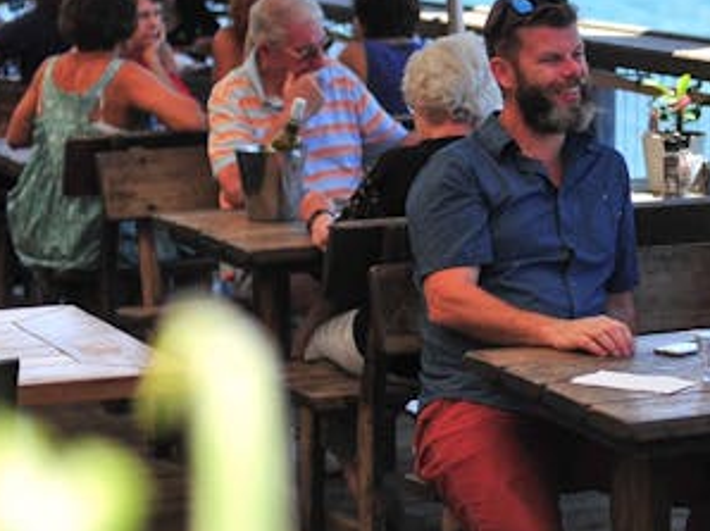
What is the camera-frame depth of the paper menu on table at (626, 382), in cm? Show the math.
Edge pixels: (573, 378), (694, 387)
Real size across the view ≈ 20.3 cm
Size in the image = √((694 - 573)² + (387 - 378)²) = 121 px
Focal length ≈ 2560 px
Depth = focal length · real size / size in the image = 2560 · 20.3 / 121 = 429.5 cm
